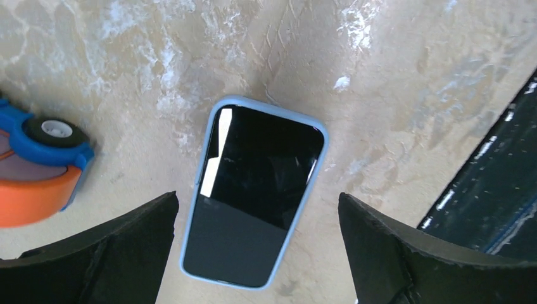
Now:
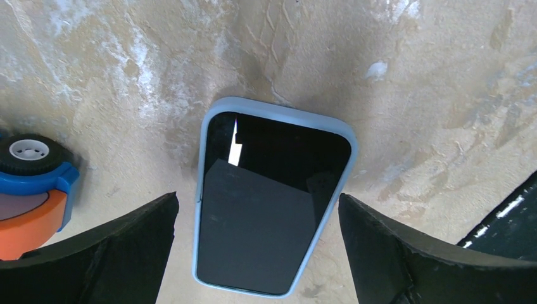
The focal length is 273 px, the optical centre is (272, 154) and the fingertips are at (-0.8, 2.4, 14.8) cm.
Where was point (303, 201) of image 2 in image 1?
[284, 187]
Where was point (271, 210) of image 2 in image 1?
[258, 195]
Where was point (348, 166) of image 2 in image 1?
[321, 157]
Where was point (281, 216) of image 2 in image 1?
[266, 200]
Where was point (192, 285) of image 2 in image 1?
[177, 280]
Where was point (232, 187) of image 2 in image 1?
[227, 171]
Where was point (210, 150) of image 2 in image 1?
[213, 137]
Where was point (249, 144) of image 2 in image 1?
[246, 133]
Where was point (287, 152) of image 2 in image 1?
[275, 141]
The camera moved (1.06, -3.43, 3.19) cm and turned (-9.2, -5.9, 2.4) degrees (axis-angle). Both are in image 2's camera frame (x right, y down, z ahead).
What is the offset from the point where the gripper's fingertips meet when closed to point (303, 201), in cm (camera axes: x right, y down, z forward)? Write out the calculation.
Match in image 1: (284, 187)
Lens distortion: small
Without the rotation = (284, 187) rotated by (9.2, 5.9, -2.4) degrees = (313, 142)
Parallax in y = 142 - 201 = -59 px
Pixels from centre = 142 - 154 = -12 px
Depth = (focal length * move down - pixels from centre * move ahead) / parallax = (273 * (-3.43) - (-12) * 3.19) / (-59) = (-936.39 - (-38.28)) / (-59) = -898.11 / (-59) = 15.2 cm
Right of the camera = (x - centre x) * depth / focal length = (303 - 272) * 15.2 / 273 = 1.7 cm
Down from the camera = (y - centre y) * depth / focal length = (201 - 154) * 15.2 / 273 = 2.6 cm
From the fingertips = (right, down, depth) - fingertips = (1.7, 2.6, 15.2) - (-0.8, 2.4, 14.8) = (2.5, 0.2, 0.4) cm
Between the fingers? maybe
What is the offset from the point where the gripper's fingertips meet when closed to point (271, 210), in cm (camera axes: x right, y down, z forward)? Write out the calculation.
Match in image 1: (258, 195)
Lens distortion: small
Without the rotation = (258, 195) rotated by (9.2, 5.9, -2.4) degrees = (287, 151)
Parallax in y = 151 - 210 = -59 px
Pixels from centre = 151 - 154 = -3 px
Depth = (focal length * move down - pixels from centre * move ahead) / parallax = (273 * (-3.43) - (-3) * 3.19) / (-59) = (-936.39 - (-9.57)) / (-59) = -926.82 / (-59) = 15.7 cm
Right of the camera = (x - centre x) * depth / focal length = (271 - 272) * 15.7 / 273 = -0.1 cm
Down from the camera = (y - centre y) * depth / focal length = (210 - 154) * 15.7 / 273 = 3.2 cm
From the fingertips = (right, down, depth) - fingertips = (-0.1, 3.2, 15.7) - (-0.8, 2.4, 14.8) = (0.7, 0.8, 0.9) cm
Between the fingers? maybe
